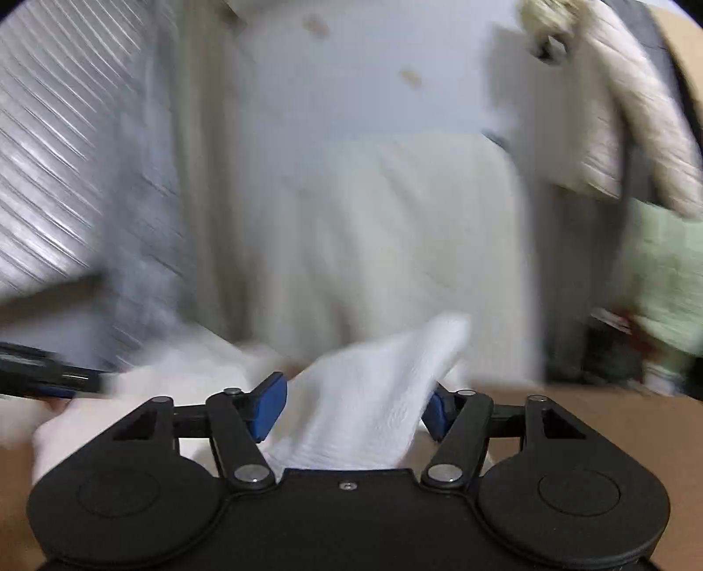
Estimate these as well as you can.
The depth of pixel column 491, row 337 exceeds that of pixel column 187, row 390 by 0.144m.
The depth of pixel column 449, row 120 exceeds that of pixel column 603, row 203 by 0.371m.
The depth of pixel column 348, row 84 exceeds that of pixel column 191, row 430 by 0.977m.
